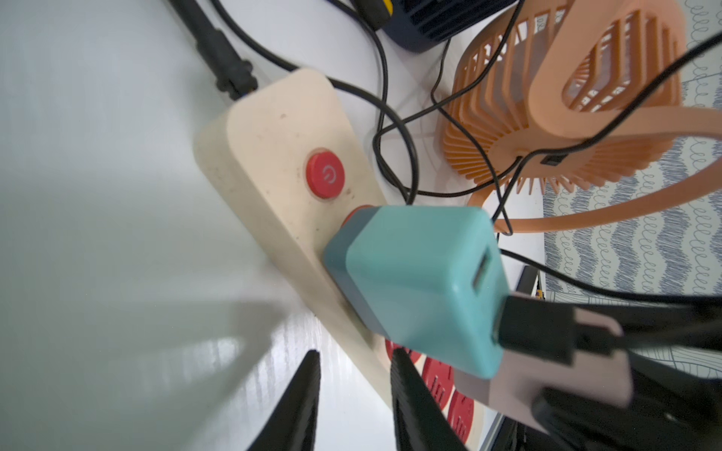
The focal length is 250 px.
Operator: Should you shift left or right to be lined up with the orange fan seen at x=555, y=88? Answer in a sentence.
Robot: From the hand's current position, the orange fan seen at x=555, y=88 is to the right.
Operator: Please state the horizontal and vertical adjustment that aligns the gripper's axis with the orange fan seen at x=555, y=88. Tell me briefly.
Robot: Shift 10.1 cm to the right and 8.6 cm up.
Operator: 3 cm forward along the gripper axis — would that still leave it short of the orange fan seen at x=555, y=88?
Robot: Yes.
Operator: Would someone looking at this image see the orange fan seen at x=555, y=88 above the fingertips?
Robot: Yes.
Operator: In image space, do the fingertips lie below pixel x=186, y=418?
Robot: No.
